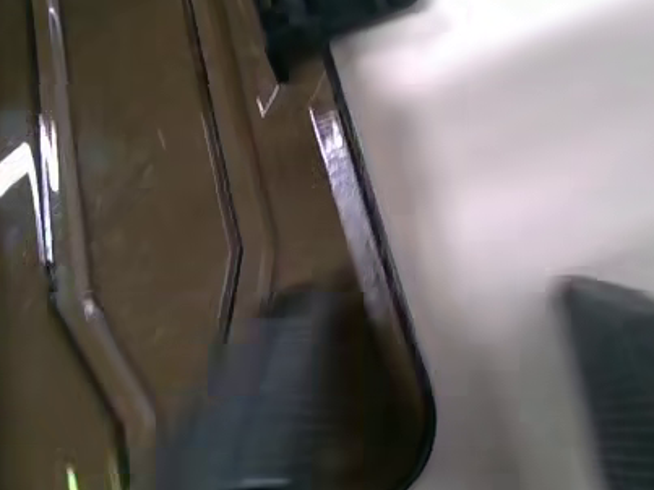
Relative to the camera, the spot at <171, 335> sits at a depth of 10.6 centimetres.
The spot at <443, 234> lies at roughly 10.7 centimetres from the camera.
From where the picture was taken, the spot at <307, 262> is about 10.5 centimetres away.
The spot at <560, 156> appears at a camera distance of 11.1 centimetres.
The camera sees the spot at <492, 202> at a depth of 10.9 centimetres.
The distance from the camera to the spot at <585, 112> is 11.3 centimetres.
The spot at <171, 335> and the spot at <585, 112> are 8.2 centimetres apart.
